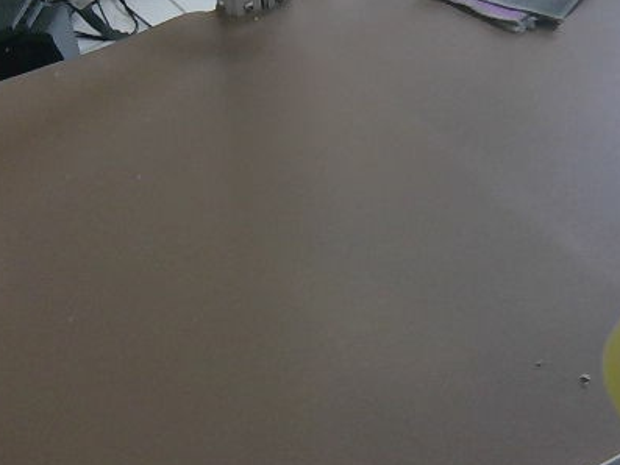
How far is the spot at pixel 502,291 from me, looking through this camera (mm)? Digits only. 427
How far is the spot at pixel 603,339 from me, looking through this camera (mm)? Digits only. 401
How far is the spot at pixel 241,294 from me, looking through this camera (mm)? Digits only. 432
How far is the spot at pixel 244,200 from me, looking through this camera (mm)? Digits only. 488
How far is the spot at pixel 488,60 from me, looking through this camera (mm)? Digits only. 596
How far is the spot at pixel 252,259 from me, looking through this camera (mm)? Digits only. 451
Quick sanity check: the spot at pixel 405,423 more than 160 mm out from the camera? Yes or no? yes
